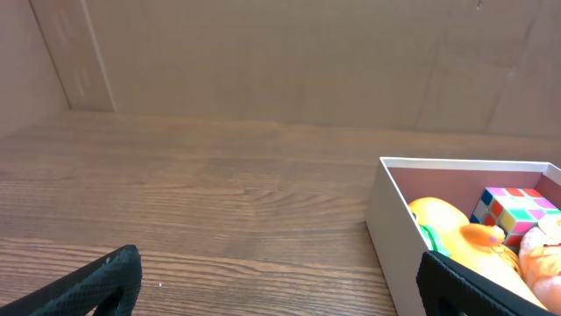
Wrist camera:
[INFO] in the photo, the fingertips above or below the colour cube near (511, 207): below
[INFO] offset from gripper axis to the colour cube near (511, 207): right by 0.241 m, then down by 0.103 m
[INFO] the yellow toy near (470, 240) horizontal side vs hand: right
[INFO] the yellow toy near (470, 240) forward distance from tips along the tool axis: 0.116 m
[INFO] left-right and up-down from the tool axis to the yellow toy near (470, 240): right by 0.162 m, then down by 0.096 m
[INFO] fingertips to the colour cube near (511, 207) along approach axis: 0.172 m
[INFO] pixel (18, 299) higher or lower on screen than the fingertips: lower
